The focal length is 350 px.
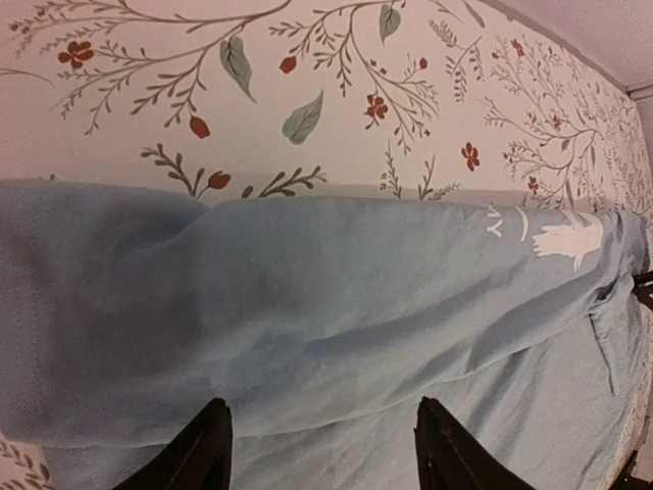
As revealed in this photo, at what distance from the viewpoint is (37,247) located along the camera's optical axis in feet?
0.32

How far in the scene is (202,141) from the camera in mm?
129

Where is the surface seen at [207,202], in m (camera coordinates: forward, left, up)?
(0.129, 0.045, 0.015)

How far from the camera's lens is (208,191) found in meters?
0.13

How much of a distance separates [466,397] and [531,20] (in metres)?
0.35

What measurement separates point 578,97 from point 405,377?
351mm

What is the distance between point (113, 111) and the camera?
0.11 meters

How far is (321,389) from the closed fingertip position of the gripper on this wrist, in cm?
5.4

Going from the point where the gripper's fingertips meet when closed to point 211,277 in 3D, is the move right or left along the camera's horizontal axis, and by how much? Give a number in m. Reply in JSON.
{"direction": "left", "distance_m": 0.040}

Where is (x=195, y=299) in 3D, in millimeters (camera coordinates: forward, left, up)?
(118, 46, -21)

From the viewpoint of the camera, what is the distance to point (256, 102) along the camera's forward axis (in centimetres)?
13.9

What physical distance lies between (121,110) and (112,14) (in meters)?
0.05

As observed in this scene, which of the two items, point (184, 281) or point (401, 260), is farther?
point (401, 260)

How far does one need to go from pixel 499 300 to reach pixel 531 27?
0.898 ft

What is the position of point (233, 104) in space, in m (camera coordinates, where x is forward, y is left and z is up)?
(0.134, 0.038, 0.057)

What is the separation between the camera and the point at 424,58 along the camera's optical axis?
183mm

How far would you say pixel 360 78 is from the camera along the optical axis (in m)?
0.16

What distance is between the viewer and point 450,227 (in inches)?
6.55

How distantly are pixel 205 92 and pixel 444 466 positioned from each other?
0.499 feet

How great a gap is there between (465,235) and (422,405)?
0.11 metres

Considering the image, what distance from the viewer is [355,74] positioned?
0.528 feet

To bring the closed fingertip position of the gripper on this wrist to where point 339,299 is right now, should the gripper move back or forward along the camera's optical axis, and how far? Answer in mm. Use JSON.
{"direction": "forward", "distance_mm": 49}

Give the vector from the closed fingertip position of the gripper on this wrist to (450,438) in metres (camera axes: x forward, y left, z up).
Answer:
(-0.025, -0.029, 0.005)

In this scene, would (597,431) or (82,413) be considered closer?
(82,413)

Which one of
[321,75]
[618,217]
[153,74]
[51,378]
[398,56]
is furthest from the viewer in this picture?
[618,217]

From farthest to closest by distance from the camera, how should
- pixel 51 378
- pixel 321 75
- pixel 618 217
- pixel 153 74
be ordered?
pixel 618 217 > pixel 321 75 > pixel 153 74 > pixel 51 378

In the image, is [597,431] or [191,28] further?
[597,431]
